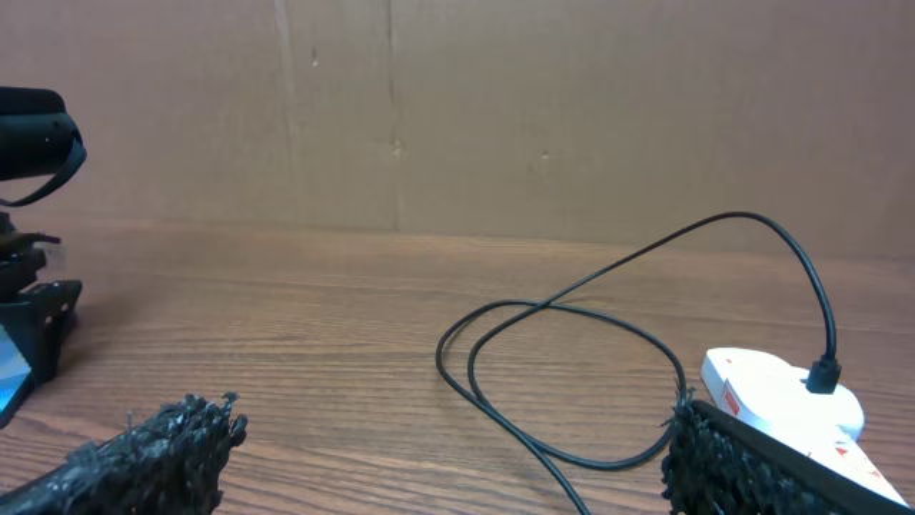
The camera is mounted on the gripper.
sideways offset of the connector from fingertips:
Right by 230 mm
depth reading for the connector:
284 mm
